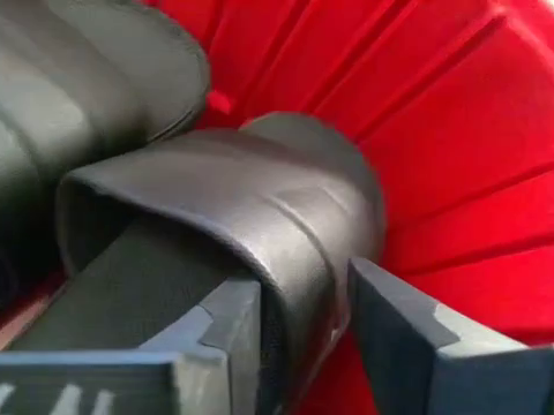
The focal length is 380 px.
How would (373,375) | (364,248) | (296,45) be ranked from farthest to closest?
1. (296,45)
2. (364,248)
3. (373,375)

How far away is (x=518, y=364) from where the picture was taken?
0.04 m

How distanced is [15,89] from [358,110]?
0.14m

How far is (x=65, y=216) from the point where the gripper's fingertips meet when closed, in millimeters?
82

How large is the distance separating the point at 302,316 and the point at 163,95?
11.6cm

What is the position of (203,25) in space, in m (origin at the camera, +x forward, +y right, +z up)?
(0.186, -0.037, 0.091)

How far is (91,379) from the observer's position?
35 mm

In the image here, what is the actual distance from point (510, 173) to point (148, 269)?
0.13 meters

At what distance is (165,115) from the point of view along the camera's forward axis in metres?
0.16

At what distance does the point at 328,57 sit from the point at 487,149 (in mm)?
80

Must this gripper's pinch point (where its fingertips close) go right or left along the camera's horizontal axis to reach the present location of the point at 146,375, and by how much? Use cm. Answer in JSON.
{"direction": "left", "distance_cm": 2.2}

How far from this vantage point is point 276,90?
20.2cm

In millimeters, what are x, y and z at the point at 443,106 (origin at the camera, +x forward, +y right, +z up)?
(163, 73, 44)

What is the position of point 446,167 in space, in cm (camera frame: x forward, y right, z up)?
(16.9, 7.6, 1.8)

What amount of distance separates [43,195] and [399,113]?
15.4 cm

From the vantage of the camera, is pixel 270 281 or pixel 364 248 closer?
pixel 270 281

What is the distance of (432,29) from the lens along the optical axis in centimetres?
14.6

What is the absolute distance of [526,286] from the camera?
0.11 m

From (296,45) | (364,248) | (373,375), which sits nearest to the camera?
(373,375)

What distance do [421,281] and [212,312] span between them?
11.5cm

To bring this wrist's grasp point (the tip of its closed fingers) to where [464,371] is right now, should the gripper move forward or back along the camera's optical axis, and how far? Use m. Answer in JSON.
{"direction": "back", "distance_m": 0.057}

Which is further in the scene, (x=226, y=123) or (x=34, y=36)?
(x=226, y=123)

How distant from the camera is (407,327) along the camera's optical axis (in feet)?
0.22

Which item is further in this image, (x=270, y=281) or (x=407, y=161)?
(x=407, y=161)

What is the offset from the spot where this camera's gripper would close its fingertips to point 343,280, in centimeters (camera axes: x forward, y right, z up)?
(0.2, 1.0, -0.3)

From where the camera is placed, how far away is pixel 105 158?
13.3 centimetres

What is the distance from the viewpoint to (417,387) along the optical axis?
2.56 inches
